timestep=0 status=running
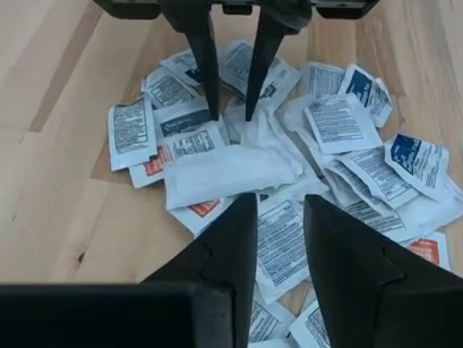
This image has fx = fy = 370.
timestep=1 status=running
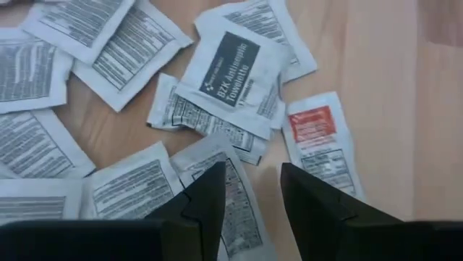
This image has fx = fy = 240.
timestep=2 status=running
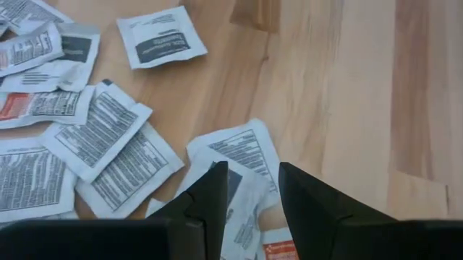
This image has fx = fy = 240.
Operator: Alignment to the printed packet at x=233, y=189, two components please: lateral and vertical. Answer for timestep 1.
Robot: 1.0cm left, 1.1cm down
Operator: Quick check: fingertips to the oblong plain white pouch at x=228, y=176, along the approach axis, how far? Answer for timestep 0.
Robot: 11.7cm
